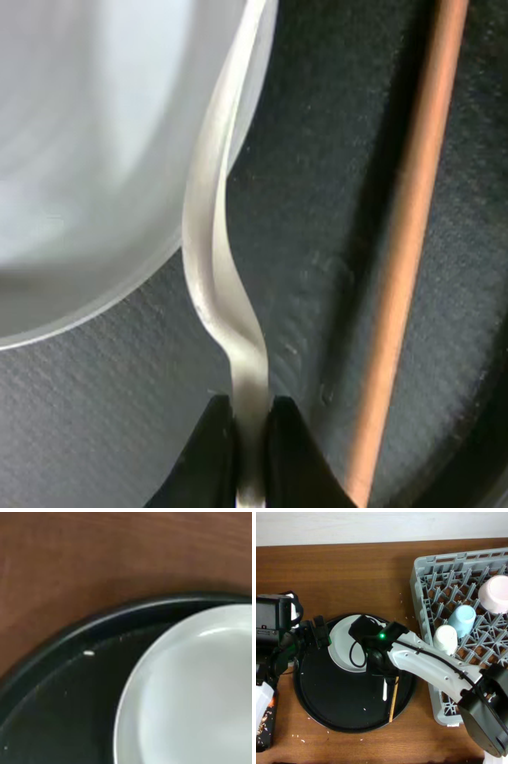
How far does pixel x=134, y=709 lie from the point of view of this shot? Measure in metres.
0.308 m
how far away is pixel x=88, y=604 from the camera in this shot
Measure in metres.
0.332 m
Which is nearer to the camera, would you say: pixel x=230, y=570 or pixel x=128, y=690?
pixel x=128, y=690
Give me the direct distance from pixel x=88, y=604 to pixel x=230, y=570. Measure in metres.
0.108 m
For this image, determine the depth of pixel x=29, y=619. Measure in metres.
0.322 m
